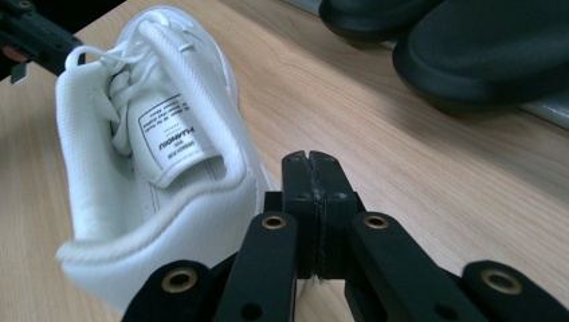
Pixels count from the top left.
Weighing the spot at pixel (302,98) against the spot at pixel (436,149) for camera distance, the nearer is the spot at pixel (436,149).
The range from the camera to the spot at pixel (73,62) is 17.4 cm.
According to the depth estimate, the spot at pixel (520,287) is 5.4 cm from the camera.
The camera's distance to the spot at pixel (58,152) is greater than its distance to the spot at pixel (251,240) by 21.2 cm.
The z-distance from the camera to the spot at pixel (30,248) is 21.9 cm.
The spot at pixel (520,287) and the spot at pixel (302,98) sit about 18.8 cm from each other.
